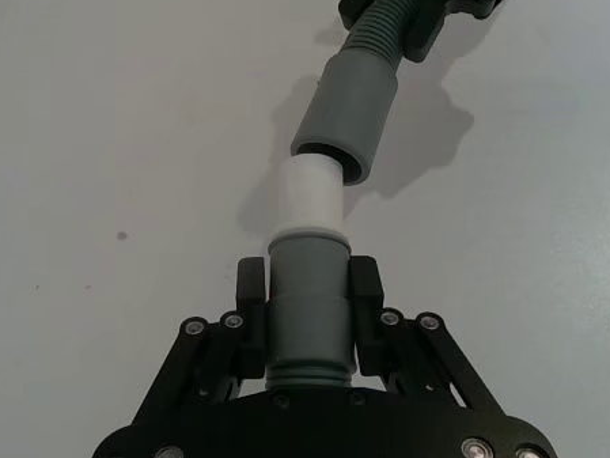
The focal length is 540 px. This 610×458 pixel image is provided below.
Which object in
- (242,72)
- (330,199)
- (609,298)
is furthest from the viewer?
(242,72)

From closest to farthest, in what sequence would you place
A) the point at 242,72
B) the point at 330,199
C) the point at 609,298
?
1. the point at 330,199
2. the point at 609,298
3. the point at 242,72

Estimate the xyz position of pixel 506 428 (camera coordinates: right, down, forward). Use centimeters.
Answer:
(3.8, 3.8, 10.3)

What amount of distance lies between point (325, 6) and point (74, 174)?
0.184 meters

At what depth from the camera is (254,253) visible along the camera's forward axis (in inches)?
9.36

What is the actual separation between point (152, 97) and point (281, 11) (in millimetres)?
101

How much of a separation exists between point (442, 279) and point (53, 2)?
1.042 ft

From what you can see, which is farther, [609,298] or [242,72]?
[242,72]

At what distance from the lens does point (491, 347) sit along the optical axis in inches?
8.29

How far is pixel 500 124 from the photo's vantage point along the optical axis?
27.0cm

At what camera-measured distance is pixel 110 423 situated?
0.656ft

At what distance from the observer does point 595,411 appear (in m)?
0.196

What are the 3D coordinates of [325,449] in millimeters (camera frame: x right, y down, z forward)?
(4, 39, 96)

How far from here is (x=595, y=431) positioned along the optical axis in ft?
0.631

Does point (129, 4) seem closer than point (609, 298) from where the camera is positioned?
No

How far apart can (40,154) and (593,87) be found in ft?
0.961

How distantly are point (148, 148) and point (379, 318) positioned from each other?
0.591 ft

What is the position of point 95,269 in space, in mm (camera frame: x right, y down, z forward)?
(-94, 18, 237)

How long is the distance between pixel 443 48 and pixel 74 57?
0.222 metres

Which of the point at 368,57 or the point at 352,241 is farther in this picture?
the point at 352,241

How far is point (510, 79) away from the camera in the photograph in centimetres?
28.6

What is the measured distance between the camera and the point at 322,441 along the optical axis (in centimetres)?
9.8

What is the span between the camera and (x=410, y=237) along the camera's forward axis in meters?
0.238
